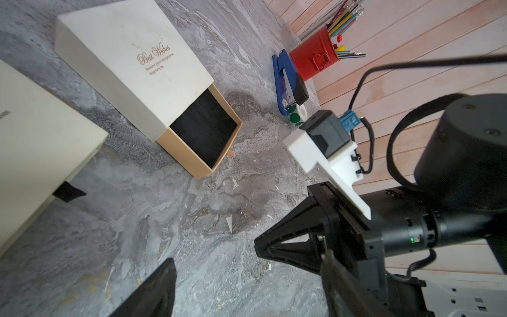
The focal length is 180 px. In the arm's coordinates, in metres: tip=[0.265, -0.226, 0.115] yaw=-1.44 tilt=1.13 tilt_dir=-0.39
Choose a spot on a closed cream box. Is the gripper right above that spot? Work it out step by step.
Closed cream box: at (41, 132)
Going straight down, the gripper lands at: (167, 257)
Gap right in the picture ≈ -0.097 m
Gap up in the picture ≈ 0.061 m
Picture right, in the arm's axes = (cos(yaw), sin(yaw)) = (cos(-1.44), sin(-1.44)) = (0.130, -0.991)
Picture up, in the arm's axes = (-sin(yaw), cos(yaw)) = (0.991, 0.130)
Move = gap right × picture right + gap up × picture up = -0.097 × (0.130, -0.991) + 0.061 × (0.991, 0.130) = (0.048, 0.104) m
New position = tip + move = (0.265, -0.226) + (0.048, 0.104) = (0.313, -0.122) m
Length of the move = √(0.048² + 0.104²) = 0.115 m
Lined up (within 0.02 m)? 0.115 ≥ 0.02, so no
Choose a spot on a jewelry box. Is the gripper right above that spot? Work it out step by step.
Jewelry box: at (132, 63)
Going straight down, the gripper lands at: (167, 257)
Gap right in the picture ≈ -0.071 m
Gap up in the picture ≈ 0.133 m
Picture right, in the arm's axes = (cos(yaw), sin(yaw)) = (cos(-1.44), sin(-1.44)) = (0.130, -0.991)
Picture up, in the arm's axes = (-sin(yaw), cos(yaw)) = (0.991, 0.130)
Move = gap right × picture right + gap up × picture up = -0.071 × (0.130, -0.991) + 0.133 × (0.991, 0.130) = (0.123, 0.088) m
New position = tip + move = (0.265, -0.226) + (0.123, 0.088) = (0.388, -0.138) m
Length of the move = √(0.123² + 0.088²) = 0.151 m
Lined up (within 0.02 m)? 0.151 ≥ 0.02, so no
